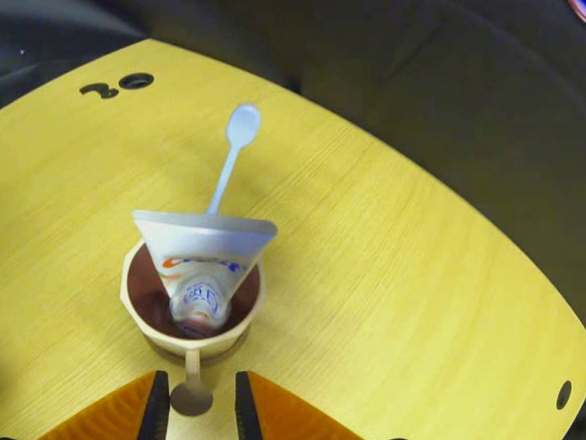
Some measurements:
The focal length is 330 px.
<question>distance from camera to point (324, 15) (cm)? Just the number.</question>
<answer>26.2</answer>
<question>distance from camera to point (107, 308) (cm)? Just the number.</question>
<answer>22.2</answer>
<question>distance from camera to point (253, 29) (cm)? Just the number.</question>
<answer>33.8</answer>
<question>distance from camera to point (414, 50) (cm)? Just the number.</question>
<answer>24.3</answer>
<question>distance from camera to point (326, 292) (cm)? Just the number.</question>
<answer>27.8</answer>
<question>distance from camera to point (277, 260) (cm)? Just the number.</question>
<answer>28.3</answer>
<question>Give me the range from the camera to point (320, 438). [cm] Just the number.</question>
<answer>8.3</answer>
<question>Tell me the distance between point (414, 50) and point (107, 308). [cm] Just the number.</question>
<answer>37.3</answer>
